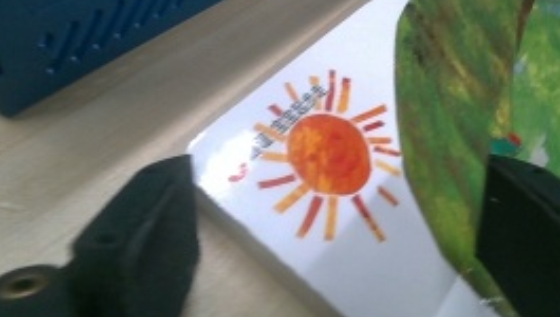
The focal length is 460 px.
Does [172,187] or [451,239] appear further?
[451,239]

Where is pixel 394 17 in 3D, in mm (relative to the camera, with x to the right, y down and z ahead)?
(37, -45, 147)

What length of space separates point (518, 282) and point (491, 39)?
0.326ft

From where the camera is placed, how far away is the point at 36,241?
102 mm

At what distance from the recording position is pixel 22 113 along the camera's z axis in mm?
114

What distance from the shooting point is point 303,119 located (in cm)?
12.2

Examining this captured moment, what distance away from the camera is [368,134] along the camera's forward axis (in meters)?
0.12

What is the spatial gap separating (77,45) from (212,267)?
0.06 m

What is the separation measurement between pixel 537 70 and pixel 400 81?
2.07 inches

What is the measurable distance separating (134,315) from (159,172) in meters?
0.03

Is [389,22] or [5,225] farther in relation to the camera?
[389,22]

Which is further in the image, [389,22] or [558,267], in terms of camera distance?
[389,22]

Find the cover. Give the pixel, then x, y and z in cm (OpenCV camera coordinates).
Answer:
(480, 85), at (6.3, -2.3, 14.1)

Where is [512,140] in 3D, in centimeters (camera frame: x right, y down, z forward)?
(6.7, -0.5, 13.0)

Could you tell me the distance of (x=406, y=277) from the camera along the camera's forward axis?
0.11 meters

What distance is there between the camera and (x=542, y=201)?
0.07m

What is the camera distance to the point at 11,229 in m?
0.10

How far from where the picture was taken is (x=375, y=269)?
0.11 m
